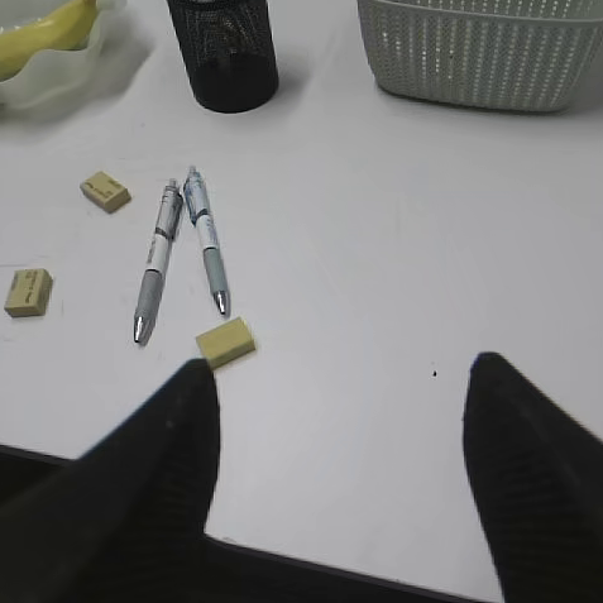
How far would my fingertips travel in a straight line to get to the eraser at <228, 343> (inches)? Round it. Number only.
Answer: 10
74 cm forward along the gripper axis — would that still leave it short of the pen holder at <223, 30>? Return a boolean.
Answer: False
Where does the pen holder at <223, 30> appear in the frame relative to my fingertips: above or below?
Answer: Above
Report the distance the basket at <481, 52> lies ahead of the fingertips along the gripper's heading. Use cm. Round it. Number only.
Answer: 38
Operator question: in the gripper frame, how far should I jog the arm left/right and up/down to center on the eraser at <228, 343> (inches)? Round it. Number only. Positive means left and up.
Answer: [3, -4]
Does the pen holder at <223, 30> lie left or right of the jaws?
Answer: left
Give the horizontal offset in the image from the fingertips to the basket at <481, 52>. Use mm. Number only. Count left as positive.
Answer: -106
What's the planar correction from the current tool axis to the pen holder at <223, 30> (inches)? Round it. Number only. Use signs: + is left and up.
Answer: [3, 2]
